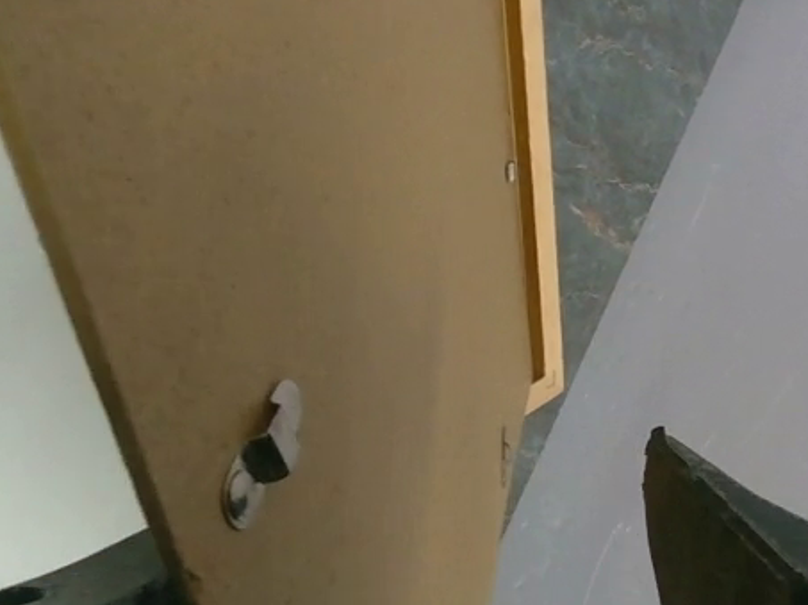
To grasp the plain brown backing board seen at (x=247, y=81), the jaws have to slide left.
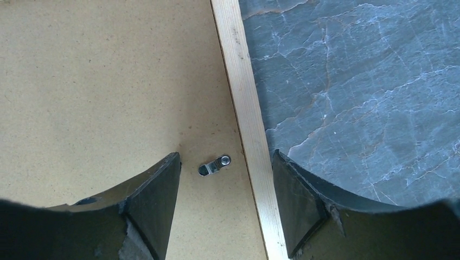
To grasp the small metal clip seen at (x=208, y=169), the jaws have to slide left.
